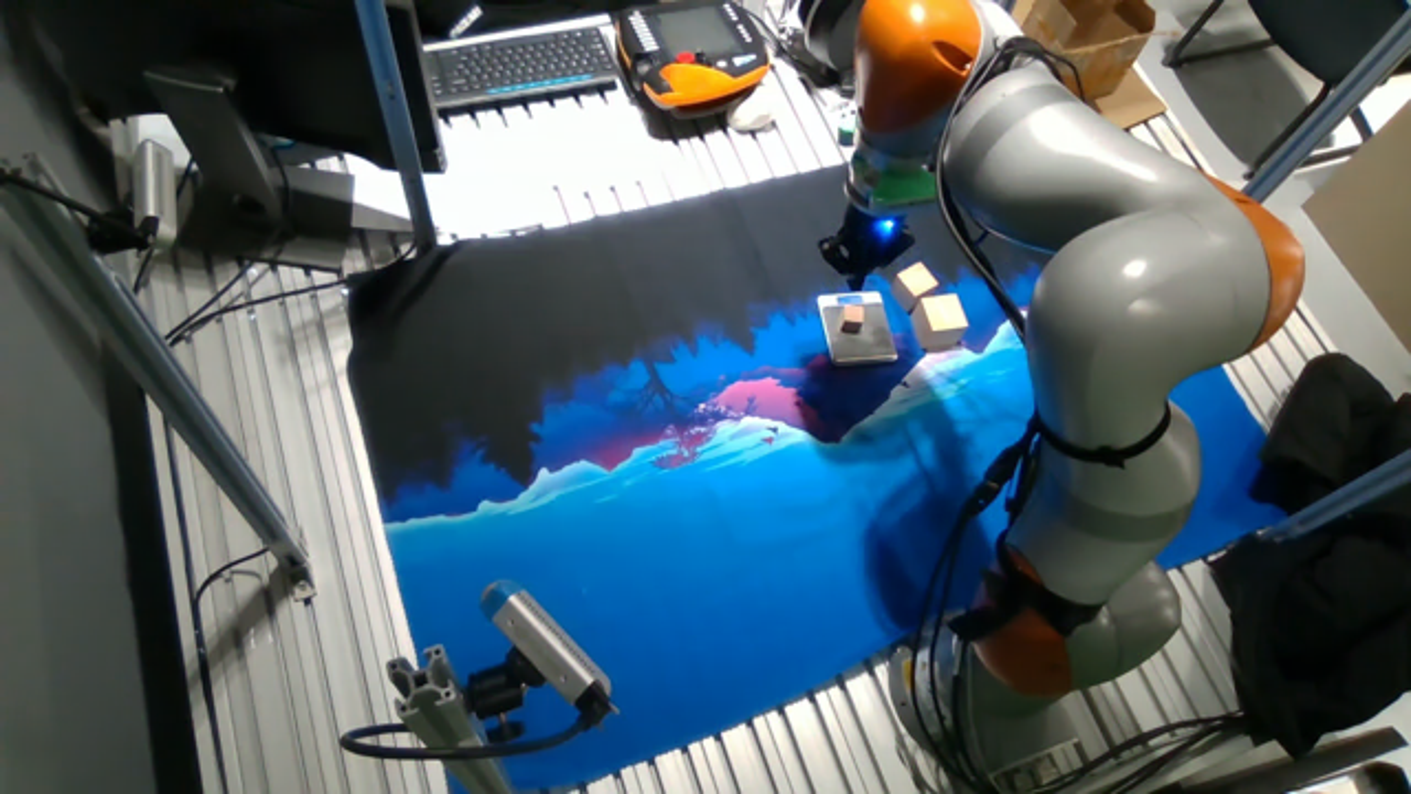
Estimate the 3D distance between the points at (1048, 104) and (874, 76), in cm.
21.6
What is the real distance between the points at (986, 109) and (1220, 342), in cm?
29.0
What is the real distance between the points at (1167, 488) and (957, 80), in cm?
45.0
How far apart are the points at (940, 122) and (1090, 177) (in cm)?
25.7
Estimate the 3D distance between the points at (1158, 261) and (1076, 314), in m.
0.07
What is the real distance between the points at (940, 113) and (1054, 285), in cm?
34.9
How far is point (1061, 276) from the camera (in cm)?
76.2
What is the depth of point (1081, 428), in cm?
80.8
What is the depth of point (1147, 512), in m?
0.85
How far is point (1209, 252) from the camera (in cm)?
73.9
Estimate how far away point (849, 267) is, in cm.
130.7
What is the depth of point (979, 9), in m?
1.02
